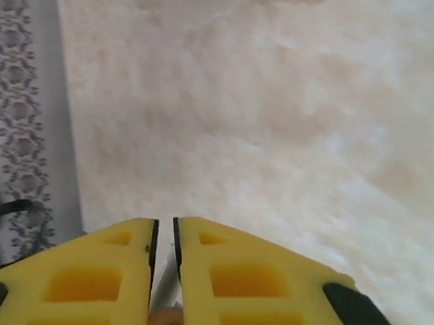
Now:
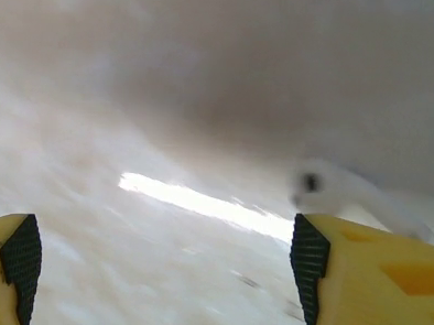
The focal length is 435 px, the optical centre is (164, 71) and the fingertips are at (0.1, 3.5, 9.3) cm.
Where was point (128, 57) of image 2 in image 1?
[347, 135]
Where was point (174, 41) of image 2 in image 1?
[369, 123]
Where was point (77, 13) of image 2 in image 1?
[316, 114]
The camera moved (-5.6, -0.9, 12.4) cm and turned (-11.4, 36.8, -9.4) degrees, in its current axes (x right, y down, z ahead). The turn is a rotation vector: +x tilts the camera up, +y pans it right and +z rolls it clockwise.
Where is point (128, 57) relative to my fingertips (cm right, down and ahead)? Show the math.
Same point in image 1: (347, 135)
Lens distortion: small
Without the rotation = (347, 135) rotated by (11.4, -36.8, 9.4) degrees = (51, 49)
Disparity in x = 51 − 128 = -77 px
Pixels from centre = 51 − 164 = -113 px
Depth = (focal length × move right − pixels from centre × move ahead) ÷ disparity = (435 × (-5.6) − (-113) × 12.4) ÷ (-77) = (-2436 − (-1401.2)) ÷ (-77) = -1034.8 ÷ (-77) = 13.4 cm
Right of the camera = (x − centre x) × depth ÷ focal length = (128 − 164) × 13.4 ÷ 435 = -1.1 cm
Down from the camera = (y − centre y) × depth ÷ focal length = (57 − 71) × 13.4 ÷ 435 = -0.4 cm
From the fingertips = (right, down, depth) − fingertips = (-1.1, -0.4, 13.4) − (0.1, 3.5, 9.3) = (-1.2, -3.9, 4.1) cm
Would closing now pinch that exact spot? no
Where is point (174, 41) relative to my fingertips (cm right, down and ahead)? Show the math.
Same point in image 1: (369, 123)
Lens distortion: small
Without the rotation = (369, 123) rotated by (11.4, -36.8, 9.4) degrees = (72, 41)
Disparity in x = 72 − 174 = -102 px
Pixels from centre = 72 − 164 = -92 px
Depth = (focal length × move right − pixels from centre × move ahead) ÷ disparity = (435 × (-5.6) − (-92) × 12.4) ÷ (-102) = (-2436 − (-1140.8)) ÷ (-102) = -1295.2 ÷ (-102) = 12.7 cm
Right of the camera = (x − centre x) × depth ÷ focal length = (174 − 164) × 12.7 ÷ 435 = 0.3 cm
Down from the camera = (y − centre y) × depth ÷ focal length = (41 − 71) × 12.7 ÷ 435 = -0.9 cm
From the fingertips = (right, down, depth) − fingertips = (0.3, -0.9, 12.7) − (0.1, 3.5, 9.3) = (0.2, -4.4, 3.4) cm
Would closing now pinch that exact spot? no
